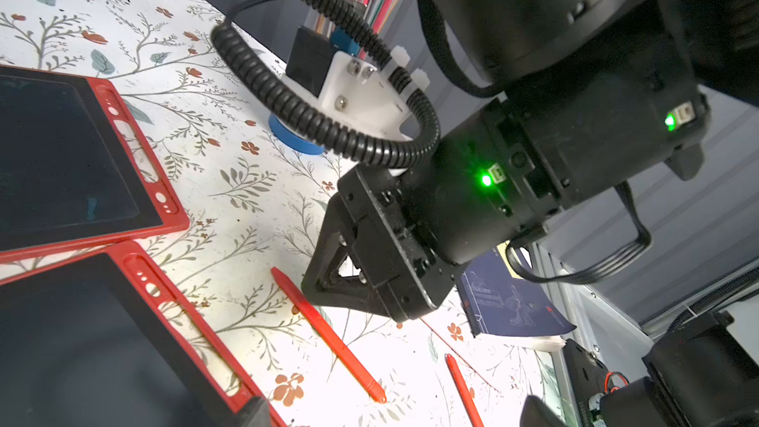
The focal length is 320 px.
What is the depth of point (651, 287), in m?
0.57
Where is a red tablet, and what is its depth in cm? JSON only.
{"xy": [44, 186], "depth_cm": 17.4}
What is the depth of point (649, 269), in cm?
55.6
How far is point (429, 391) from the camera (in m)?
0.24
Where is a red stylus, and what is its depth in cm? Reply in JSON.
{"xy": [337, 345], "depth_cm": 21.5}
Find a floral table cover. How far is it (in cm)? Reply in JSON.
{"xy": [66, 7], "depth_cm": 27.7}
